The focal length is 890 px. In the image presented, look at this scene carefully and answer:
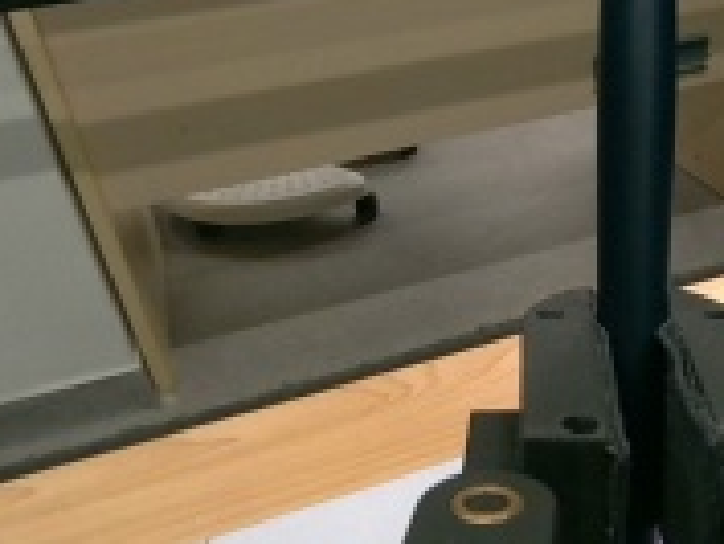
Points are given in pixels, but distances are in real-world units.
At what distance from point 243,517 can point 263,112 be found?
0.994 meters

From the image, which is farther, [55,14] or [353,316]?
[353,316]

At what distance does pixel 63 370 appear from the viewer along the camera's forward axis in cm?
141.0

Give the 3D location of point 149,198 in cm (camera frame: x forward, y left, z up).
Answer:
(133.5, 28.9, 10.2)

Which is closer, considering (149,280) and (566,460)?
(566,460)

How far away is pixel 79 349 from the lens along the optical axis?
1.399m

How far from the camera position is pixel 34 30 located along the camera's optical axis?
1.199 meters

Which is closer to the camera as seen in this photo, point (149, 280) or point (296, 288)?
point (149, 280)

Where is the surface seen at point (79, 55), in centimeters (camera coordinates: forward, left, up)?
(123.1, 34.8, 27.4)

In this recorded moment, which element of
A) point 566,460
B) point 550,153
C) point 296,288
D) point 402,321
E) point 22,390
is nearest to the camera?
point 566,460

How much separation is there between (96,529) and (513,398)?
179 millimetres

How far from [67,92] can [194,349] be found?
0.486m

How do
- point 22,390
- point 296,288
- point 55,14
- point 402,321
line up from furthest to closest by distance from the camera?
point 296,288 → point 402,321 → point 22,390 → point 55,14

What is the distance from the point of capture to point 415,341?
1460 mm

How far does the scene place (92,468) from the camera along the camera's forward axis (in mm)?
413

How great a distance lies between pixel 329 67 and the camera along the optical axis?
1.286 metres

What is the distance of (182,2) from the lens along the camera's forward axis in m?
1.212

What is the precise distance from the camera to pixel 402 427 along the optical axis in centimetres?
39.5

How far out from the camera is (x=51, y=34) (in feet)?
3.984

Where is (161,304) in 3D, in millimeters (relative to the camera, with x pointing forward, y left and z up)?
(1664, 342, -60)

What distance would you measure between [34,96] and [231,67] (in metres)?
0.243

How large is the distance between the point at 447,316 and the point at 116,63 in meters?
0.629

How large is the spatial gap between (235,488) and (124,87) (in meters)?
0.966
